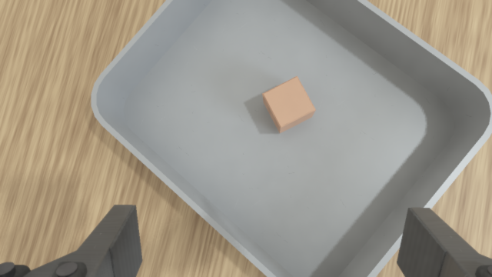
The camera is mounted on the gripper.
Query: alignment move for the spot at x=324, y=254?
[A] 6.1 cm right, 13.1 cm up [B] 6.1 cm left, 13.1 cm down [C] 6.1 cm right, 13.1 cm down [D] 6.1 cm left, 13.1 cm up
Result: [C] 6.1 cm right, 13.1 cm down
Query: Find the distance between the bin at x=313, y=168 and the camera.
[A] 62.9 cm [B] 31.1 cm
Result: [B] 31.1 cm
Query: By how much, and which way, is the cube off to the side of the gripper?
[A] 2.8 cm left [B] 2.8 cm right
Result: [B] 2.8 cm right
Query: Figure out whether the bin lies left or right of the hand.
[A] left [B] right
Result: [B] right
Query: Does the direction the gripper faces take it within 1 cm of the spot at x=241, y=113?
[A] No [B] Yes
Result: [A] No
